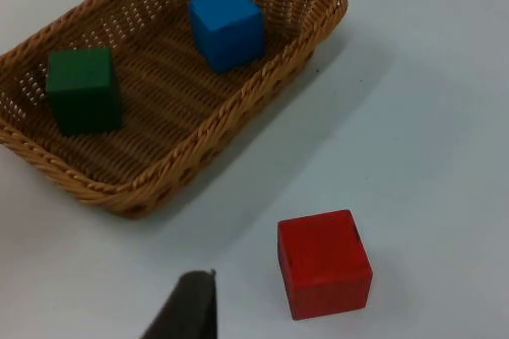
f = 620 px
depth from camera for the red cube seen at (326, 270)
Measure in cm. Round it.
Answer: 38 cm
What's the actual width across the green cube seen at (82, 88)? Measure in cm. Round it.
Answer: 6 cm
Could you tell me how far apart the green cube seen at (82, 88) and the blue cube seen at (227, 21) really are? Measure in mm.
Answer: 133 mm
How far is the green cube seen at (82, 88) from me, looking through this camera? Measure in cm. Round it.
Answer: 48 cm
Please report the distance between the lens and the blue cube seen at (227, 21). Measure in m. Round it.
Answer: 0.52 m
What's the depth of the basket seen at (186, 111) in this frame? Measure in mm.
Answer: 528 mm
